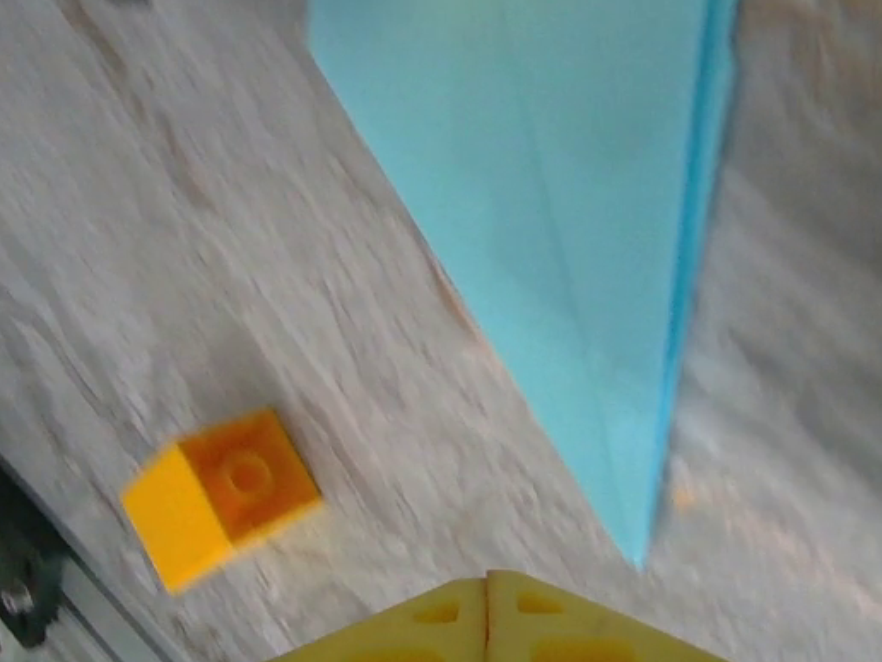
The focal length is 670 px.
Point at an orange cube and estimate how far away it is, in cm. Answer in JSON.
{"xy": [233, 483], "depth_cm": 17.3}
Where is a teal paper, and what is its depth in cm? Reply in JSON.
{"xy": [534, 89], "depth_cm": 13.1}
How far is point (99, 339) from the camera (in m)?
0.235
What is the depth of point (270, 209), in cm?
17.7
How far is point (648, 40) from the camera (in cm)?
11.8
